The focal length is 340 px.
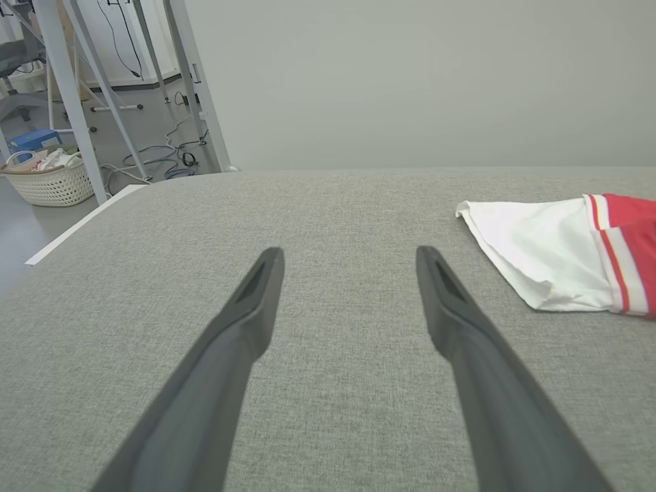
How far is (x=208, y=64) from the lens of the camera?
607 millimetres

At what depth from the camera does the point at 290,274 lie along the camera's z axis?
262 millimetres

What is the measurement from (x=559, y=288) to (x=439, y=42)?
454 mm

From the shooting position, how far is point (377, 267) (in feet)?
0.84

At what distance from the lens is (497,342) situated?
2.76 inches

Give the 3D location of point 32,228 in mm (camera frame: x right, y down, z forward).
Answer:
(-1020, -60, 1134)

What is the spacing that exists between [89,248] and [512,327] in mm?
386

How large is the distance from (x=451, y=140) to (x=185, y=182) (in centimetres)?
45.5

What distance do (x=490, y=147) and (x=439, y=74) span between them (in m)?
0.16

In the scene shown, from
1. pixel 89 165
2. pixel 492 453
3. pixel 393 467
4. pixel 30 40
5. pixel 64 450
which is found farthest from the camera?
pixel 30 40

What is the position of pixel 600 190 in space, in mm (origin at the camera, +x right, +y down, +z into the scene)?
(276, -56, 322)

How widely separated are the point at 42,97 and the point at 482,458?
289.6 cm

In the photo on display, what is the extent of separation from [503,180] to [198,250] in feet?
1.06

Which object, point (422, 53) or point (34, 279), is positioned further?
point (422, 53)

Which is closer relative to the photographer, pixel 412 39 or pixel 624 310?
pixel 624 310

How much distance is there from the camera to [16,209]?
1.26 metres

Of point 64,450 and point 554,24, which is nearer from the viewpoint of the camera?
point 64,450

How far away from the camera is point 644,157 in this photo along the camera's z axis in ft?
1.75

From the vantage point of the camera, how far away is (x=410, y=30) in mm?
501

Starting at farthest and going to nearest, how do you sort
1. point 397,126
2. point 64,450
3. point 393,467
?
point 397,126
point 64,450
point 393,467

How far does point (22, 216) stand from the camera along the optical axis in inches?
47.71

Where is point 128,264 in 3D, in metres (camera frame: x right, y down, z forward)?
(-0.180, 0.016, 0.302)

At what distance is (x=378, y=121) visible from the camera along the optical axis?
0.60 m
